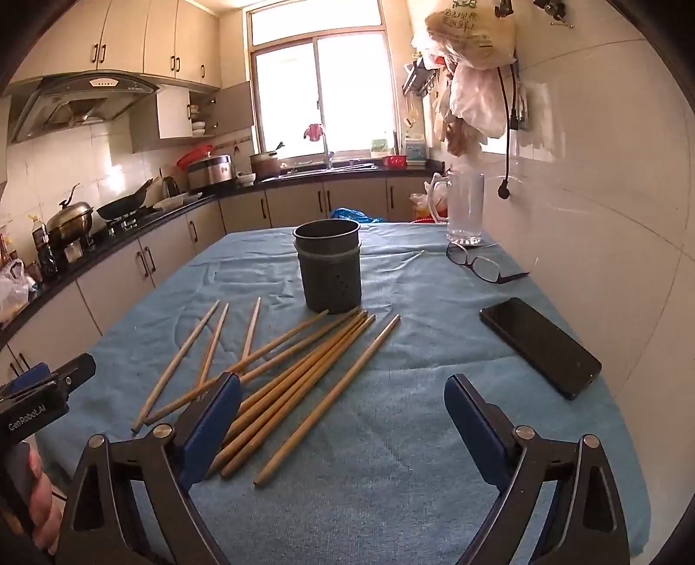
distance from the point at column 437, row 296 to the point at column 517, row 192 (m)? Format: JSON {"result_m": 0.496}
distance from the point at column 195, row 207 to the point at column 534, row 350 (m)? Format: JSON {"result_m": 1.644}
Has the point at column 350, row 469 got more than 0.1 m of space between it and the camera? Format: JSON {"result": true}
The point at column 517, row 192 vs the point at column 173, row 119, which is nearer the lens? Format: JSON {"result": "point at column 517, row 192"}
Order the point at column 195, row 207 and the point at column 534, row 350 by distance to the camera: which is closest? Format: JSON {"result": "point at column 534, row 350"}
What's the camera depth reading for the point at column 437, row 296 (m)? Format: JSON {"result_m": 0.347}
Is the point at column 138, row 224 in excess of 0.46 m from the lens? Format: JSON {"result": true}
